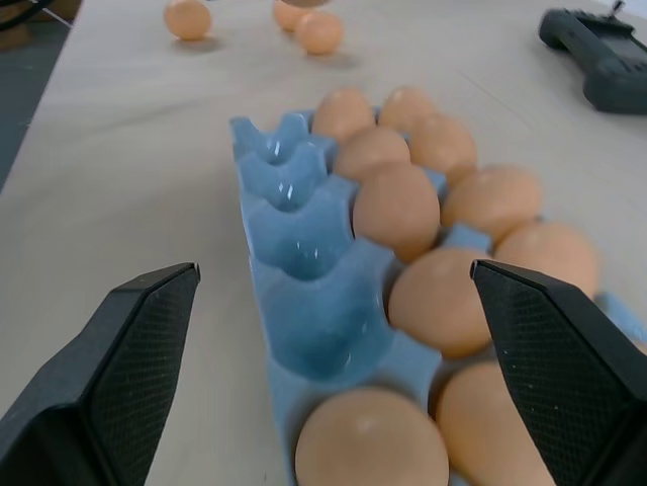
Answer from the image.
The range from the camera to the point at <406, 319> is 148 millimeters.
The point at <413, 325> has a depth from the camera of 146 millimeters.
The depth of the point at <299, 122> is 259 millimeters.
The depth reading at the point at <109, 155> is 279 millimeters.
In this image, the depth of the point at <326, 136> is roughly 236 millimeters.
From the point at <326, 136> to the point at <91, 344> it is 194 millimeters.
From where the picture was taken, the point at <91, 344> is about 63 millimeters away.
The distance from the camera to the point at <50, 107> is 326 millimeters.
